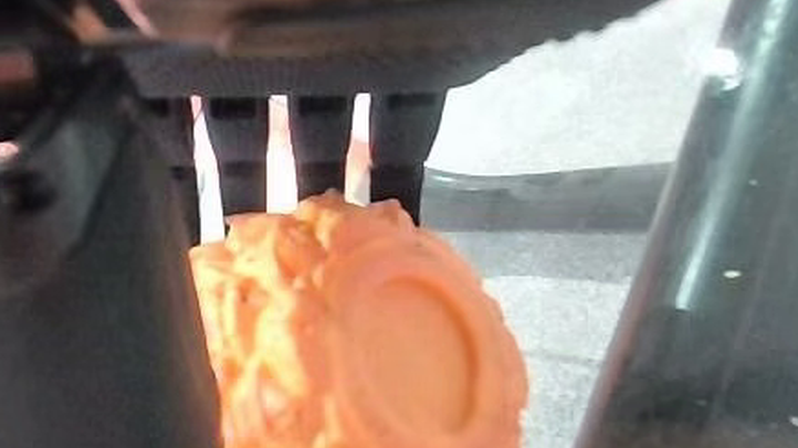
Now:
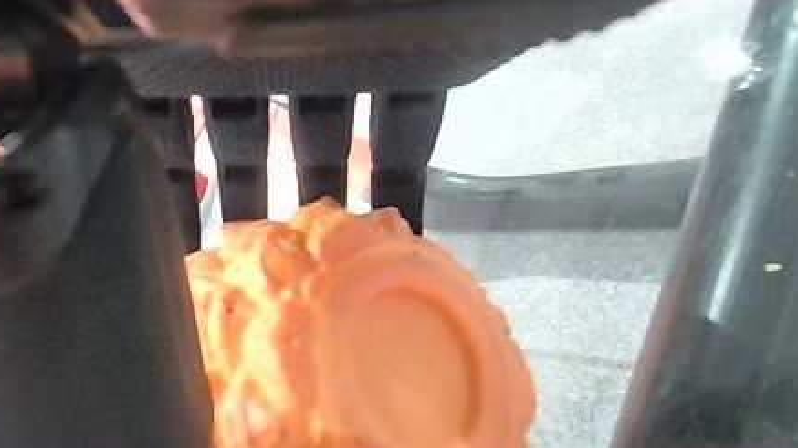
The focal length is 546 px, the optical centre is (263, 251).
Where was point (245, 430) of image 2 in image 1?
moved
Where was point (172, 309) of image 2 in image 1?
on the gripper
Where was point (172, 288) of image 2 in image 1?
on the gripper
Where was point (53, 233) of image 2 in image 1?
on the gripper
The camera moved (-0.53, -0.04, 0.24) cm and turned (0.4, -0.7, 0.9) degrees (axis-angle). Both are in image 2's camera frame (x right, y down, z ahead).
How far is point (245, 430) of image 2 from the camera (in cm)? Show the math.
Match in image 1: it moved, so can't triangulate
Depth ≈ 9.1 cm
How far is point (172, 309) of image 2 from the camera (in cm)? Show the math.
Match in image 1: it moves with the camera, so can't triangulate
Depth ≈ 6.2 cm
